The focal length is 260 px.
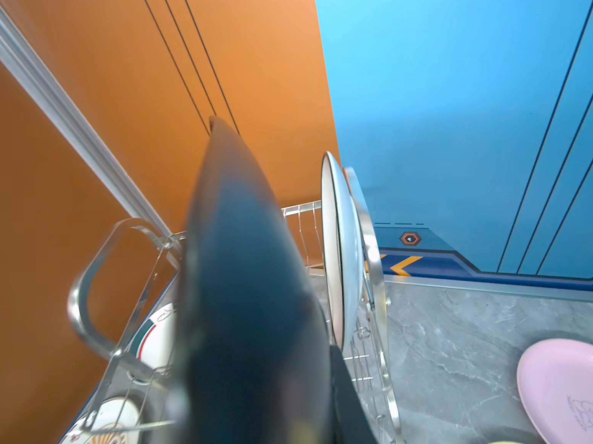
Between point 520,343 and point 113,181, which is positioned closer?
point 520,343

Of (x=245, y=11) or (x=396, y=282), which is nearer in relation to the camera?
(x=245, y=11)

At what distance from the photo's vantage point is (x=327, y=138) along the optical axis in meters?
0.482

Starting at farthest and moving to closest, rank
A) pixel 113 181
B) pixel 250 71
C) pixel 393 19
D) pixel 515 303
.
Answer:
pixel 113 181
pixel 515 303
pixel 250 71
pixel 393 19

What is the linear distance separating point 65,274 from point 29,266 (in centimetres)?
7.0

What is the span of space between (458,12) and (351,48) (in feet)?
0.457

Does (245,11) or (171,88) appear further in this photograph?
(171,88)

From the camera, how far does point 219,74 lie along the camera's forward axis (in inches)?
18.15

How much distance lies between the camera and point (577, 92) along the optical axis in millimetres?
325

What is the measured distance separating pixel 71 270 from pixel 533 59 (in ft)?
3.174

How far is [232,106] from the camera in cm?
49.5

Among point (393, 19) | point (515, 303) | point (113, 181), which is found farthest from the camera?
point (113, 181)

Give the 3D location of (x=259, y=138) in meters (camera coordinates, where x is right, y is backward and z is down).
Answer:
(-0.074, -0.526, -0.161)

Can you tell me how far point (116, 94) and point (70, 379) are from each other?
63.7cm

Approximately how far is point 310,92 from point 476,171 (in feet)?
1.045

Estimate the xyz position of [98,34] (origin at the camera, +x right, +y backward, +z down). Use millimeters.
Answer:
(-360, -479, -322)

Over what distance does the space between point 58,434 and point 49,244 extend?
16.29 inches

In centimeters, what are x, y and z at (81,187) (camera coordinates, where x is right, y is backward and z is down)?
(-52.9, -66.5, -8.1)

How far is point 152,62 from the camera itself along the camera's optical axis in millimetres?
484

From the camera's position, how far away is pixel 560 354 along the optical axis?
0.439 m

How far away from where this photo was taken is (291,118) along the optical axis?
0.475 m

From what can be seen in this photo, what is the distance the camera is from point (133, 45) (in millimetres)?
473

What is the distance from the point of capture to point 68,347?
656 mm
